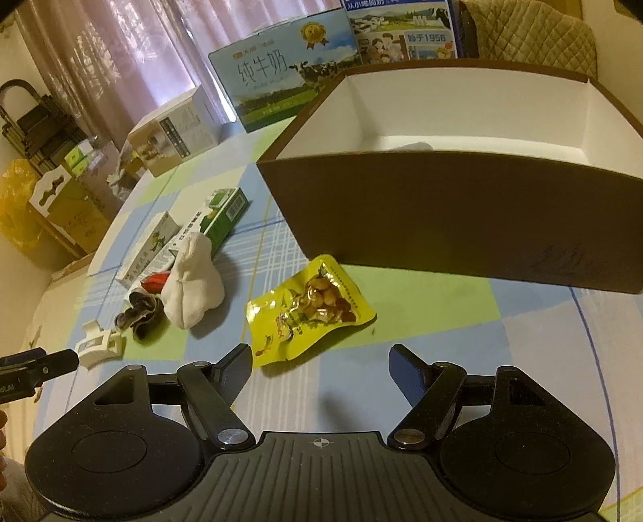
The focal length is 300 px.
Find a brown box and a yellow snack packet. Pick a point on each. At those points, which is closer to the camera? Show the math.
Brown box: at (527, 187), depth ≈ 14.6 cm
Yellow snack packet: at (320, 300), depth ≈ 25.0 cm
Comparison: 14.6 < 25.0
Closer: brown box
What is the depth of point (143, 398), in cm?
6.6
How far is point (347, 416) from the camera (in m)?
0.199
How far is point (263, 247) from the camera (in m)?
0.343
